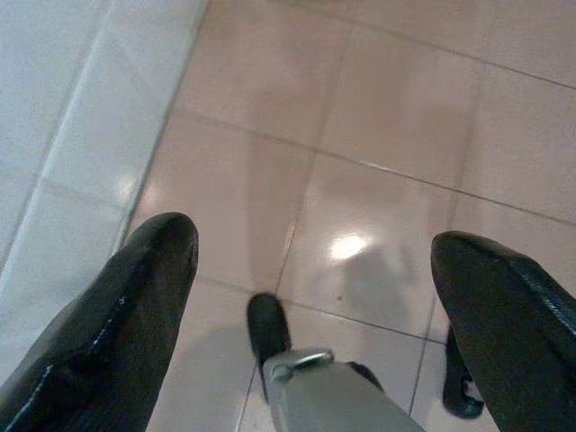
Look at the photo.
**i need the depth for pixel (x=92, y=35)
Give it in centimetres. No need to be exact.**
Roughly 41 centimetres.

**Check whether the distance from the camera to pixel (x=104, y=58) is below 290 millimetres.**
no

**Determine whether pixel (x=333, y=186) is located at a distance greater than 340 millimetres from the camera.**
yes

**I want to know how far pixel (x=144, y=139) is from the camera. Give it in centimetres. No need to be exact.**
About 61 centimetres from the camera.

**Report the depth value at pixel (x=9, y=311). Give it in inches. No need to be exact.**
Looks like 15 inches.

